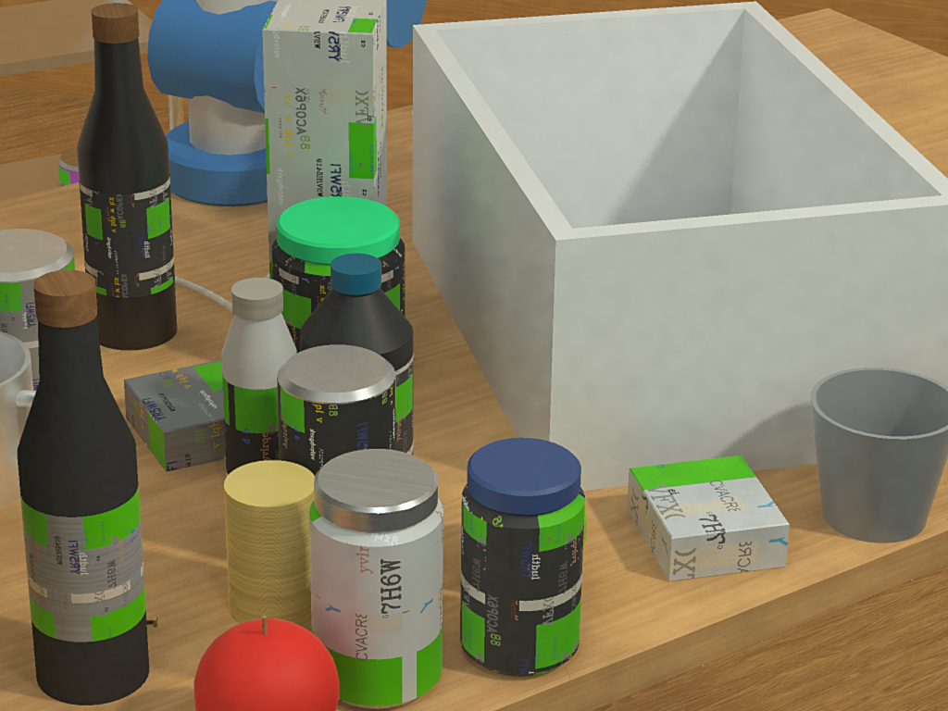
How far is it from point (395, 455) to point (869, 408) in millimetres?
345

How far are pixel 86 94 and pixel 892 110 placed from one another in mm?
2846

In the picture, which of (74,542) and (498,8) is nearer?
(74,542)

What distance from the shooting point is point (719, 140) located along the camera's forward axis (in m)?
1.765

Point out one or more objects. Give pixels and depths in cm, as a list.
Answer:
- box [707,517]: 135.0 cm
- jar [378,575]: 118.7 cm

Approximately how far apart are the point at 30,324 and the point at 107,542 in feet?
0.997

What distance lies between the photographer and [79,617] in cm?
120.5

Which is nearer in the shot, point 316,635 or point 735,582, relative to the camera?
point 316,635

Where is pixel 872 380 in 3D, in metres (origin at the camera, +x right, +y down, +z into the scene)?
(0.240, 0.015, 1.415)

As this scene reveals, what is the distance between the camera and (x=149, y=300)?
1580 millimetres

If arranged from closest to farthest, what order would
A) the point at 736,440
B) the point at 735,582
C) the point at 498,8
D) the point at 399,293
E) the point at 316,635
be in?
the point at 316,635, the point at 735,582, the point at 736,440, the point at 399,293, the point at 498,8

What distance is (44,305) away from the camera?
3.750 ft

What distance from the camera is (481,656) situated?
1.255 metres

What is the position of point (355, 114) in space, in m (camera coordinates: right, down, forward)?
(-0.078, -0.160, 1.557)

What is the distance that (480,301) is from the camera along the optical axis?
61.19 inches

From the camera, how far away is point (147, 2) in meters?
4.479

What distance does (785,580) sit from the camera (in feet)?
4.422

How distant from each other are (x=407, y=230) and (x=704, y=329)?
42.5cm
